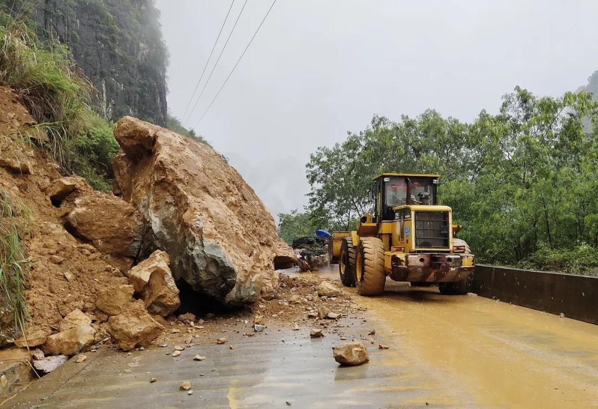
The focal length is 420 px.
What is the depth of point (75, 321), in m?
4.699
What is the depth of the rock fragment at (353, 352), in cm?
418.4
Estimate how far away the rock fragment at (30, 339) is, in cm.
415.2
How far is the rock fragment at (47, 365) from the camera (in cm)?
398.6
